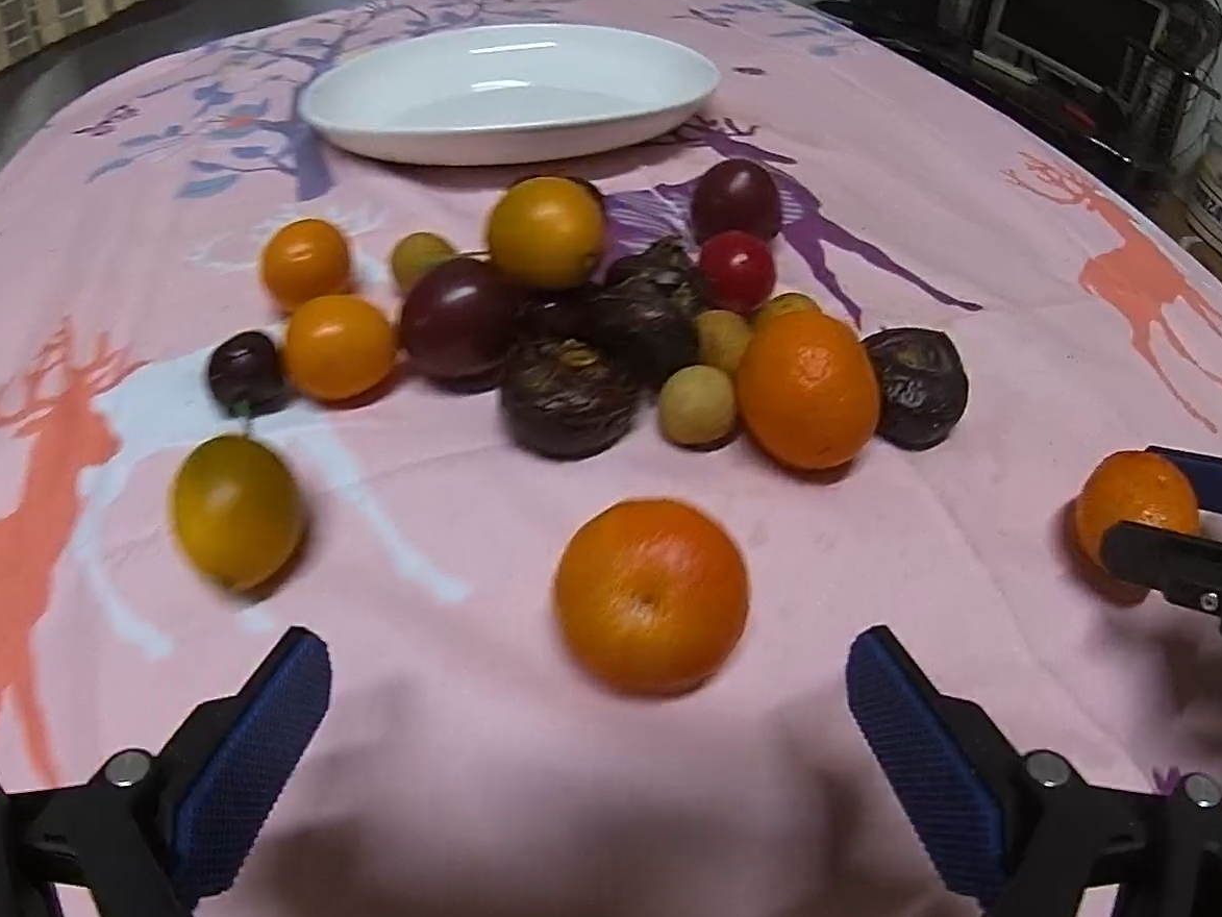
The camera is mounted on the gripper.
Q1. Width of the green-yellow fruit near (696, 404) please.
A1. about 2.2cm

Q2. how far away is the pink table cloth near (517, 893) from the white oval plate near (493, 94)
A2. about 42.6cm

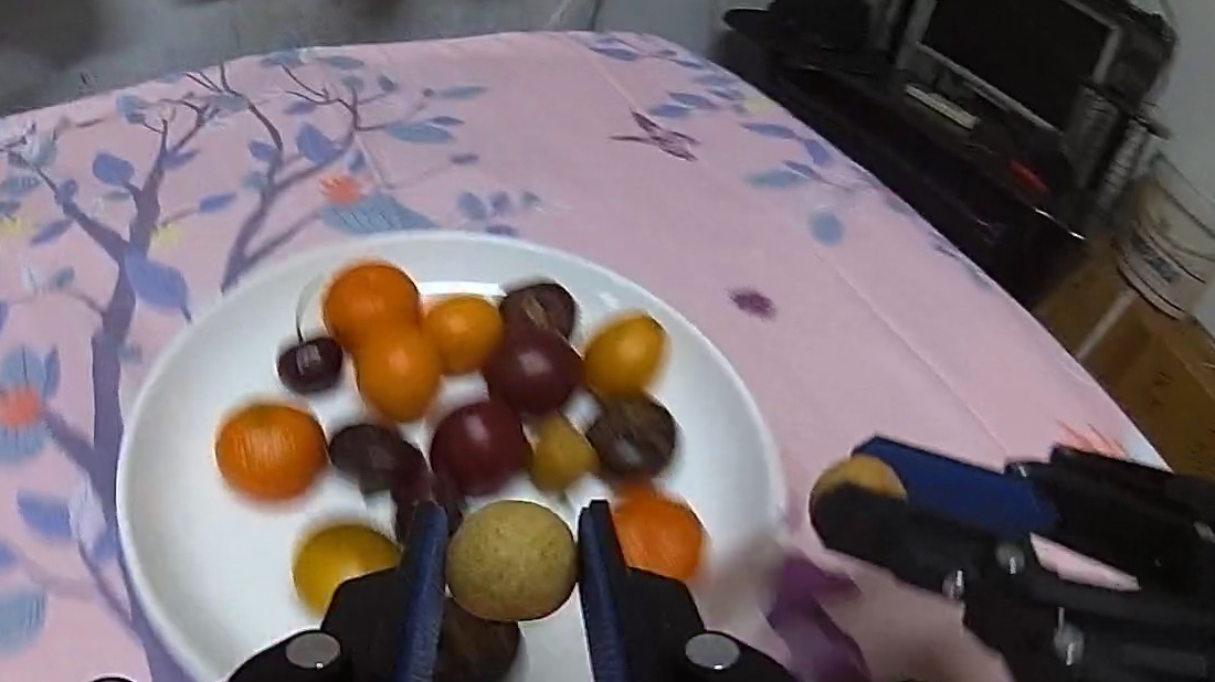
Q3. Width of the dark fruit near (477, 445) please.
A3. about 3.5cm

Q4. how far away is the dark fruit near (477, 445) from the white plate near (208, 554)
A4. about 10.9cm

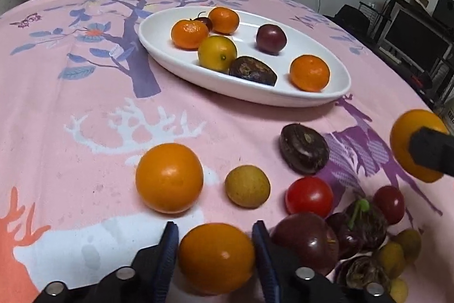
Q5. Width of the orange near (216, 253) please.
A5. about 3.4cm

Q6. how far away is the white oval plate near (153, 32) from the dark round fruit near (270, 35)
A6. about 14.5cm

